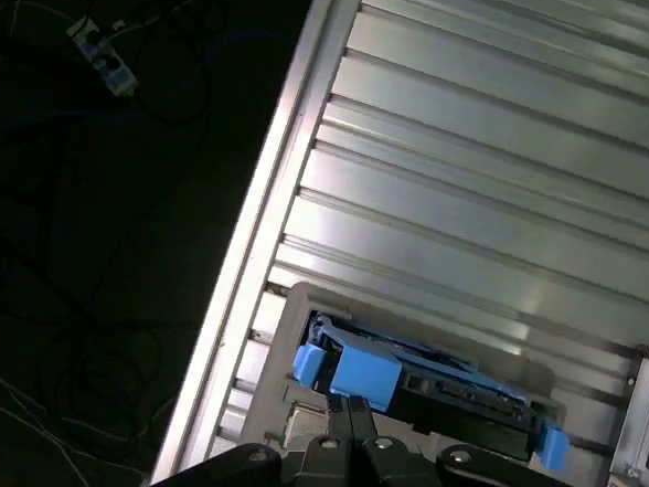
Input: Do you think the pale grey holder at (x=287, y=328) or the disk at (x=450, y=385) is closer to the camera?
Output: disk
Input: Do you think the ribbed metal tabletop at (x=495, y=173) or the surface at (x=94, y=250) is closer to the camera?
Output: ribbed metal tabletop at (x=495, y=173)
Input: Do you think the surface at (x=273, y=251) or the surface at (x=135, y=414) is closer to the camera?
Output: surface at (x=273, y=251)
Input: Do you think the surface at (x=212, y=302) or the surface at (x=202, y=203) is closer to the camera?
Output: surface at (x=212, y=302)
